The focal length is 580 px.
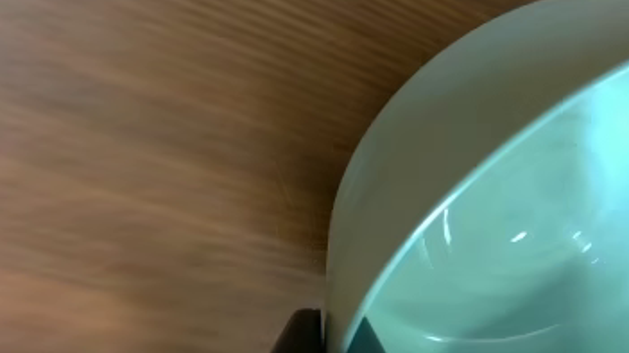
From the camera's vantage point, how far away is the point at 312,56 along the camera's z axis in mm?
118

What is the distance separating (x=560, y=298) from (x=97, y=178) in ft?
0.383

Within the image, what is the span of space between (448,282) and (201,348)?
0.060 m

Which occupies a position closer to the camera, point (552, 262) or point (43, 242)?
point (43, 242)

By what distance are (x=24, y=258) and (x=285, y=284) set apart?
0.180 ft

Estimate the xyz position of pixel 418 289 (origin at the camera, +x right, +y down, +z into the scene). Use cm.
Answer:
(2.5, 2.7, 14.1)

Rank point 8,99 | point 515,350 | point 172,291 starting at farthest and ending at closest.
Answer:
point 515,350 → point 172,291 → point 8,99

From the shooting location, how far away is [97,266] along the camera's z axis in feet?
0.406

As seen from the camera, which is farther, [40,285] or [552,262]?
[552,262]

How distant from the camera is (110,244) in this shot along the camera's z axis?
0.123 metres

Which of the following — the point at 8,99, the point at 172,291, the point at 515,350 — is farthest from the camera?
the point at 515,350

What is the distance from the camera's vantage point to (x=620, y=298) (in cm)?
15.0

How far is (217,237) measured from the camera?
5.04 inches

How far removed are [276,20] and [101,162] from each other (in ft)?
0.146

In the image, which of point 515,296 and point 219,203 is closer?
point 219,203

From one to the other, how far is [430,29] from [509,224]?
2.04 inches

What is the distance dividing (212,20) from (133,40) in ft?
0.050

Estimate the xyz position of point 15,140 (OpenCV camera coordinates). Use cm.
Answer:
(-5.6, -0.7, 11.1)

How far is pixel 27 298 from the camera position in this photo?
0.402 ft

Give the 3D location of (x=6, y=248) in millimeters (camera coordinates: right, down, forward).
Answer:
(-61, 14, 118)

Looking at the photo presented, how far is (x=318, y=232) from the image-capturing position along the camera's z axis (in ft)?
0.438

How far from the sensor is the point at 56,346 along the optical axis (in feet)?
0.420

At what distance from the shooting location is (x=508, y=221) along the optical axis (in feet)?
0.459
